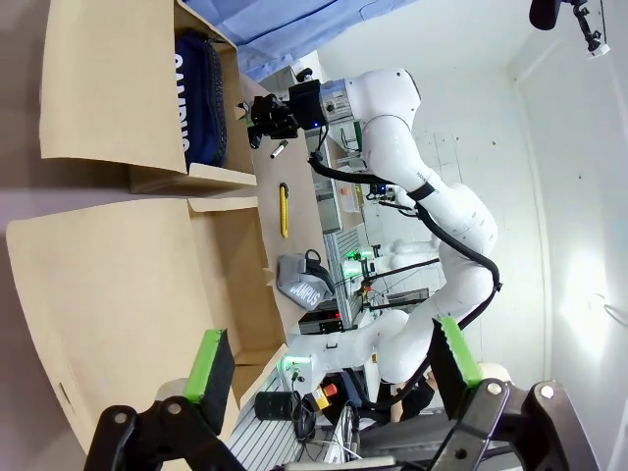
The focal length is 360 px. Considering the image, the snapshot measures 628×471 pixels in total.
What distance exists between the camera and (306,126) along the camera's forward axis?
0.659 metres

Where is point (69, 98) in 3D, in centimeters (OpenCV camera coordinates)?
(-18.0, -10.4, 20.3)

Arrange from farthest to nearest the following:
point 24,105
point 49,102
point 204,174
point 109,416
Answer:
point 204,174 → point 24,105 → point 49,102 → point 109,416

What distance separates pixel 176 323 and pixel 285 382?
77.4 cm

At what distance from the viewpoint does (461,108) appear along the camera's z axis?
325.2cm

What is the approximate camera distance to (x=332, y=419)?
47.87 inches

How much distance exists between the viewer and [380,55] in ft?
9.817

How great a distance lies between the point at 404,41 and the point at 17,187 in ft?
10.528

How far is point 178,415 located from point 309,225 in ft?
3.252

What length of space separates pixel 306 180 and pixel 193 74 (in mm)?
683

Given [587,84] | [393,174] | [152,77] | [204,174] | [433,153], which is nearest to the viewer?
[152,77]

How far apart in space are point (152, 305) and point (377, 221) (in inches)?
132.31

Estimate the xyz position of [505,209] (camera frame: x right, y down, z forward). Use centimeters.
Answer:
(192.1, -31.3, 320.4)

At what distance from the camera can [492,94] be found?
3113mm

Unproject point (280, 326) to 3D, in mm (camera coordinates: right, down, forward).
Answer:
(-53, 134, 546)

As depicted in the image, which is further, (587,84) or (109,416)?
(587,84)

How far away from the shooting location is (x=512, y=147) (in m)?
3.105

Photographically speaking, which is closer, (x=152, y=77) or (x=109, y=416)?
(x=109, y=416)

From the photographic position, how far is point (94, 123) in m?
0.230

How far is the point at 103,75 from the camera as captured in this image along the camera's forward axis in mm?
238

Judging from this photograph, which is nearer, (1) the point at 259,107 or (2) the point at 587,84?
(1) the point at 259,107

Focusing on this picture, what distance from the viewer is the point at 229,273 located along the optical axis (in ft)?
1.835

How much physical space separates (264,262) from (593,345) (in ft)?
9.931
